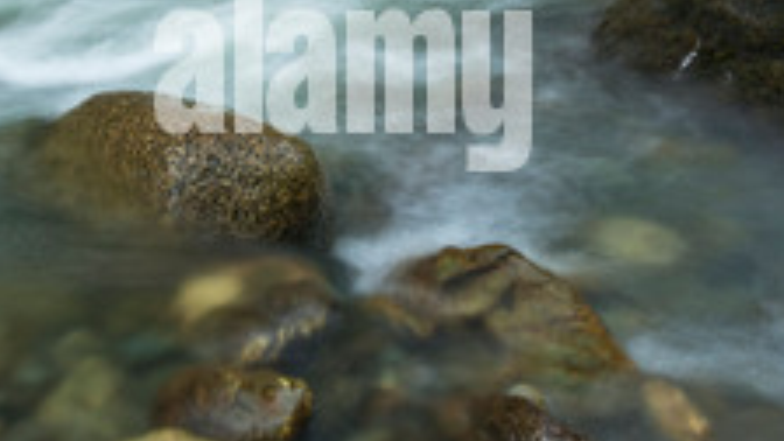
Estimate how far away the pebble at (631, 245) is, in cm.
292.0
